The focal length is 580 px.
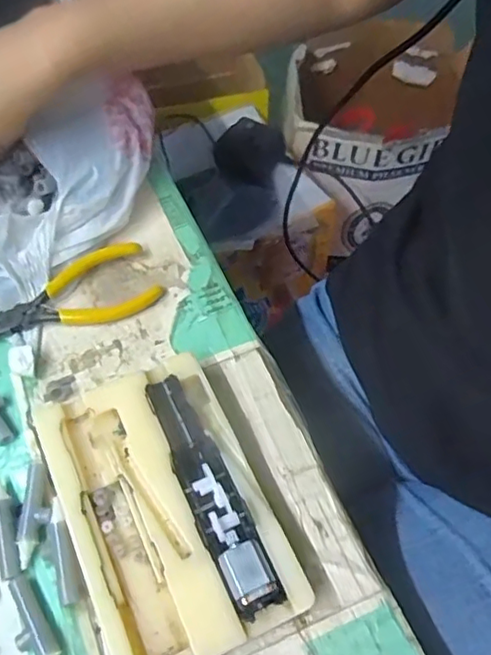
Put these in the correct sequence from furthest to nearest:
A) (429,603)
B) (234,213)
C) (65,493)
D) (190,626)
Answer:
1. (234,213)
2. (429,603)
3. (65,493)
4. (190,626)

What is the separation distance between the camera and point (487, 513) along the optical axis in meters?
0.34

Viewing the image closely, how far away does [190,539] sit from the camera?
0.858ft

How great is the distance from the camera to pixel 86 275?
358 mm

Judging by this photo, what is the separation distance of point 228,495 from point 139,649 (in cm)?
7.5

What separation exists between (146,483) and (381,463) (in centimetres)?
20.9

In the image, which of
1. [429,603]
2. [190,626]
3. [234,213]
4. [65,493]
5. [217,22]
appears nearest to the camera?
[190,626]

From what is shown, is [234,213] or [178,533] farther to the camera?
[234,213]

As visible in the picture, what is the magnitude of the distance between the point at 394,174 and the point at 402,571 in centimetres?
69.6

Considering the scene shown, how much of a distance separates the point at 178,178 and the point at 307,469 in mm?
603

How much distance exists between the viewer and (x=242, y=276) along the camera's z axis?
79.2cm

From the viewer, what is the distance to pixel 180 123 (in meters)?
0.83

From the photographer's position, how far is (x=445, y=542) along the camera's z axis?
0.33m

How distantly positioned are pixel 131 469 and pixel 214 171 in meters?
0.61

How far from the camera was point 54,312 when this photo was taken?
0.34 m

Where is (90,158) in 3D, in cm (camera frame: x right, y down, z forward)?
(-9.7, -10.5, 35.8)

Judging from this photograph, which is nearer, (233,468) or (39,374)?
(233,468)

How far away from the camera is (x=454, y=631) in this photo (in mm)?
295

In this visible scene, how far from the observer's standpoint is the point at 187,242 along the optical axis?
14.90 inches

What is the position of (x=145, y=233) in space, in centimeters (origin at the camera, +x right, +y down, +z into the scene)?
(-6.7, -6.2, 38.0)

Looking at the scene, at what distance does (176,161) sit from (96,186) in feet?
1.60

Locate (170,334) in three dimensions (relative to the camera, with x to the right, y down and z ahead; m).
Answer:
(-0.045, 0.004, 0.340)

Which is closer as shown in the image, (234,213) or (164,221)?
(164,221)
